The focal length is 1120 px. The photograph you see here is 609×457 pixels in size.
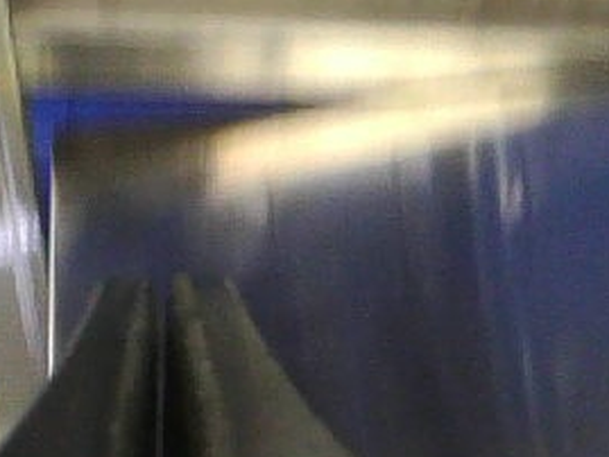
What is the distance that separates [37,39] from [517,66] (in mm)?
280

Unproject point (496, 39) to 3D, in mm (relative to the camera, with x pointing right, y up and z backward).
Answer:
(110, 109, -656)

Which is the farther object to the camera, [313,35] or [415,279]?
[313,35]

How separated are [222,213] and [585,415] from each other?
193 millimetres

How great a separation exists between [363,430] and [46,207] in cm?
28.4

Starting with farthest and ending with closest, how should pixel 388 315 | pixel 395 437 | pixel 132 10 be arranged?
pixel 132 10 > pixel 388 315 > pixel 395 437

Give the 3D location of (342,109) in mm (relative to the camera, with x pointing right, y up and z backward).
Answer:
(22, 68, -648)

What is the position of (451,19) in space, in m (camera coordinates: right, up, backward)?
(0.087, 0.124, -0.669)

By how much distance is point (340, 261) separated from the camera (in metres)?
0.544

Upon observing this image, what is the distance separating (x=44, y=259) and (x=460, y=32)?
28.2 centimetres

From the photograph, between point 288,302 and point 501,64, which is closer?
point 288,302

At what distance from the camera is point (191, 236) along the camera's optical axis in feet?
1.818

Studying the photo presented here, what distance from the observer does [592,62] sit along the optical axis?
67.8cm

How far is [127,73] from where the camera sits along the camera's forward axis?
0.615 m

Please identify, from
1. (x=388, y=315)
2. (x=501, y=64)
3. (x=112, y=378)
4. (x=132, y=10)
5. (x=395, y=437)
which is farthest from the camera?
(x=501, y=64)

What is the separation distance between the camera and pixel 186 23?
611 millimetres

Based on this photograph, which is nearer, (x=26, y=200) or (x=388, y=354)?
(x=388, y=354)

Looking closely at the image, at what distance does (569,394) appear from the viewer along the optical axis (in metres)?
0.485

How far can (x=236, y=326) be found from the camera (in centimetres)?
10.9

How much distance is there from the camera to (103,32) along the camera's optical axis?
597 millimetres

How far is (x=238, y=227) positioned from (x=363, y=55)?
145mm

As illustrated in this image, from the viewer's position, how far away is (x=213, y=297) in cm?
11.6

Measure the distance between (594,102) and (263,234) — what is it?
0.732ft
